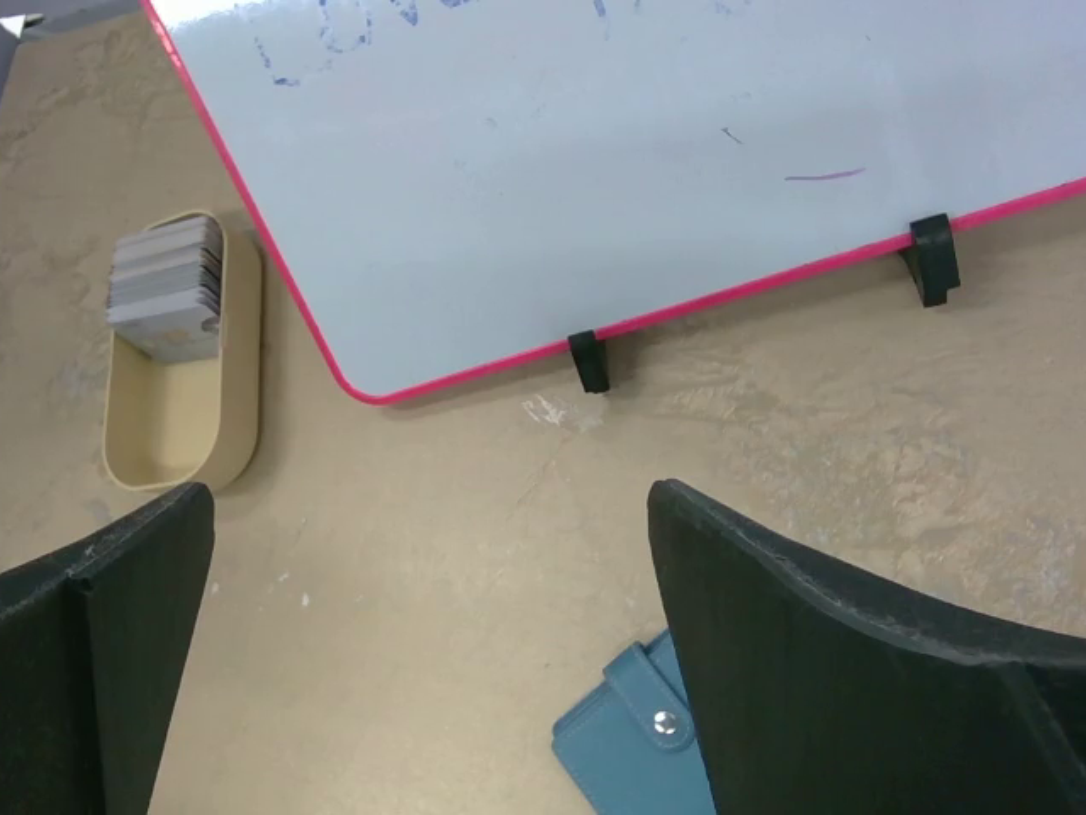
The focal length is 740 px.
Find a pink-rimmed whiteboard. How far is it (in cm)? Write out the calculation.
Position in the image: (654, 153)
Edge pixels: (245, 202), (1054, 202)
Span in the image = 1054 - 245 = 809 px
True span ~ 36.4 cm
Distance from the camera = focal length * true span / span in the image = 740 * 36.4 / 809 = 33.3 cm
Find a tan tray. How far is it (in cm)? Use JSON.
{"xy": [162, 433], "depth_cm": 52.0}
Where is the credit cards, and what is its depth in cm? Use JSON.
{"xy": [165, 289], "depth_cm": 47.1}
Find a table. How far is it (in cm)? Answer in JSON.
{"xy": [450, 459], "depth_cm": 41.8}
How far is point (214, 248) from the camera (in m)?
0.47
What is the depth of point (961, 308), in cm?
32.3
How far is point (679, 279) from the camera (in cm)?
34.4
